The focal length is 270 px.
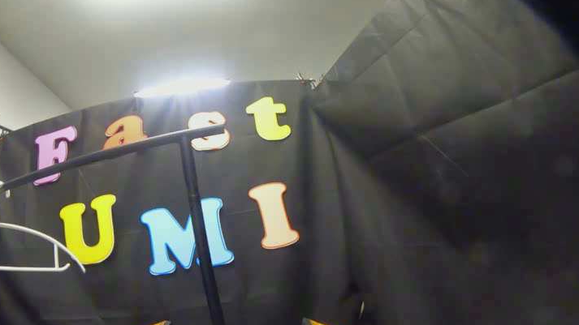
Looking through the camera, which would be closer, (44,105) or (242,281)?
(242,281)

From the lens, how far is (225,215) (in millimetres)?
930

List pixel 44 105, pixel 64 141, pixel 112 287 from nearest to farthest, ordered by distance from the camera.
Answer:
pixel 112 287 → pixel 64 141 → pixel 44 105

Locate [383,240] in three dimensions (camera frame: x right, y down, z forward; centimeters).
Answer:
(32.0, 27.0, 78.3)

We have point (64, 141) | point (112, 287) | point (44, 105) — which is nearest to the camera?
point (112, 287)

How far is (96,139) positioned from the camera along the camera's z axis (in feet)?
3.095

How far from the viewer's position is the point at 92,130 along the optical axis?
3.142 feet

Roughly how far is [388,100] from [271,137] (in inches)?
21.46

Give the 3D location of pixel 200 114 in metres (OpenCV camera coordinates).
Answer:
(-0.388, -0.258, 1.113)

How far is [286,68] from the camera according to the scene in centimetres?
274.9

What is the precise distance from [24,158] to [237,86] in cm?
116.2

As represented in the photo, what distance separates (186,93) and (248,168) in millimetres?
540

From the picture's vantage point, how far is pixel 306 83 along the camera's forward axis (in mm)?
1292

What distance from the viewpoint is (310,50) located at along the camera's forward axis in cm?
252.9

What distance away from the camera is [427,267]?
59.6 centimetres

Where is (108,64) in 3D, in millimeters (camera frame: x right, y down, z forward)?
(-1649, -1231, 1943)

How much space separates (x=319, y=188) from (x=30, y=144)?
1430 millimetres

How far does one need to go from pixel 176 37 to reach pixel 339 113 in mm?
1894

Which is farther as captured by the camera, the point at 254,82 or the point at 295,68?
the point at 295,68

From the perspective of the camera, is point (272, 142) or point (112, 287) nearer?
point (112, 287)

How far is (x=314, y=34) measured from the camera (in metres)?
2.308

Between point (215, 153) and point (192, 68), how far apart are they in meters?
1.884

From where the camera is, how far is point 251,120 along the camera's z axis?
114.2cm
